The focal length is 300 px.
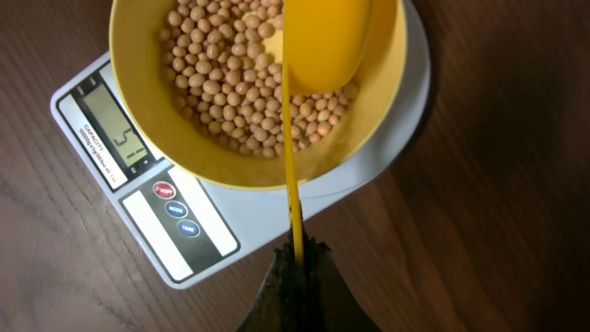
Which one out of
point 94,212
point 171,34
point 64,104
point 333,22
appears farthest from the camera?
point 94,212

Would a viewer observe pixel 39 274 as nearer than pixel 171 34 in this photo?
No

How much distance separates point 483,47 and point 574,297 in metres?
0.190

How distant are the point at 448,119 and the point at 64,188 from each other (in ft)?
0.889

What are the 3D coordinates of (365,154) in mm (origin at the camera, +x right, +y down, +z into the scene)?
(41, -6, 166)

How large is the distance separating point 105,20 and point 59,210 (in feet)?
0.443

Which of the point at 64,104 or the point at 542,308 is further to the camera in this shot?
the point at 542,308

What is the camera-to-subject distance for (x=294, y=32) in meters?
0.106

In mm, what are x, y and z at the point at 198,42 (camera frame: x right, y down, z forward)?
(-49, -64, 157)

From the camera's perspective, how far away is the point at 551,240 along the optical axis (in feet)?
0.692

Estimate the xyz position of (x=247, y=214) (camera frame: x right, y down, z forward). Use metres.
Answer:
(-0.028, 0.031, 0.186)

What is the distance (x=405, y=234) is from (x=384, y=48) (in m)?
0.134

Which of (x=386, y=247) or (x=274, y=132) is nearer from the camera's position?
(x=274, y=132)

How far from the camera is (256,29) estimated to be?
0.159 meters

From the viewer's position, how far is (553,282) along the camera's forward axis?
8.41 inches

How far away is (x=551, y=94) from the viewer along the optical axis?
7.96 inches

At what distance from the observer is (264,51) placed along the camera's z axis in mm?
161

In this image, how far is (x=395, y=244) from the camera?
211 millimetres

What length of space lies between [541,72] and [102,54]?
29.7 centimetres

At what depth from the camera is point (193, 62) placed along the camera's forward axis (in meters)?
0.158

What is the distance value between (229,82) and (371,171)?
3.64 inches

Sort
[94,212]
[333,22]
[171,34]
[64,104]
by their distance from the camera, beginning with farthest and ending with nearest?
[94,212], [64,104], [171,34], [333,22]

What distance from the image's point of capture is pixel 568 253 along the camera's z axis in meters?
0.212
